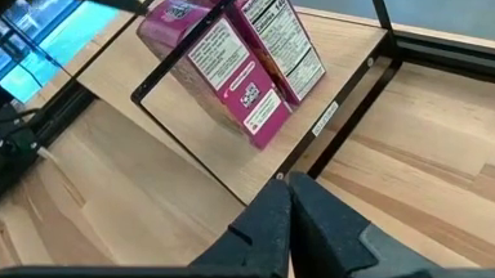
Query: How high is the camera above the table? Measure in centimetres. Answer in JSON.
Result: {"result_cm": 29.9}
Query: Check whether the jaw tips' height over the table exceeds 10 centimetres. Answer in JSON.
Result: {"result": true}
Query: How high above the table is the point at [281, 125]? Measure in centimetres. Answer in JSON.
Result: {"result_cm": 4.8}
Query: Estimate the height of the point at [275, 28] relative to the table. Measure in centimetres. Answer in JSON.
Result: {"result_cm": 12.3}
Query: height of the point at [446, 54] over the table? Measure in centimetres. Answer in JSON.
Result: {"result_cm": 1.7}
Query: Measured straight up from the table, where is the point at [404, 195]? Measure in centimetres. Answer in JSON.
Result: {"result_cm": 0.0}
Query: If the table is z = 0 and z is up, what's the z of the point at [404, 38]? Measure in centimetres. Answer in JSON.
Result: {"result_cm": 2.1}
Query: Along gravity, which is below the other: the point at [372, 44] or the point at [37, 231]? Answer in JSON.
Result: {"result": "point at [37, 231]"}
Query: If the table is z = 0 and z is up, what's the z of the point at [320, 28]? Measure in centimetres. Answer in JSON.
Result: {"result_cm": 4.5}
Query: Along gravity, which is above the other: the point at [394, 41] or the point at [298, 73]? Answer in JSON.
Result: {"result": "point at [298, 73]"}
